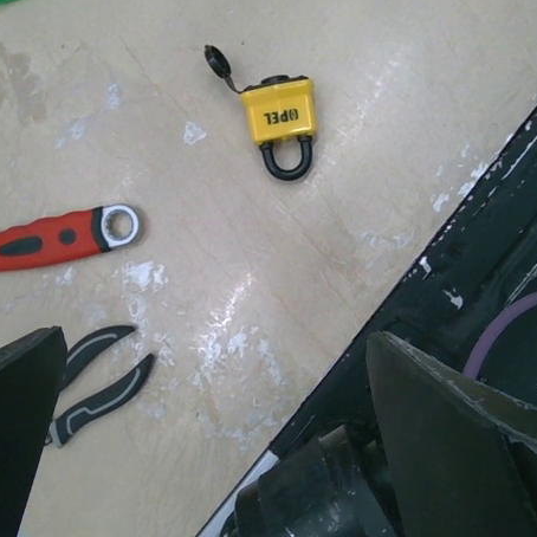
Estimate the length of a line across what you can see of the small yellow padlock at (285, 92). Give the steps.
Actual size ≈ 4.6 cm
Endpoints: (248, 114), (310, 79)
Apparent size = √((310 − 248)² + (114 − 79)²) = 71 px
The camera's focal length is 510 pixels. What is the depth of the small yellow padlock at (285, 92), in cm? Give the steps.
Distance = focal length × actual size ÷ apparent size = 510 × 4.6 ÷ 71 = 33.0 cm
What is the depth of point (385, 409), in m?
0.128
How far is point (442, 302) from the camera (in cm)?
33.7
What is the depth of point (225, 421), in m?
0.371
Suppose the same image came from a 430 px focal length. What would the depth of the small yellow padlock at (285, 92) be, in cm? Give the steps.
Distance = focal length × actual size ÷ apparent size = 430 × 4.6 ÷ 71 = 27.9 cm
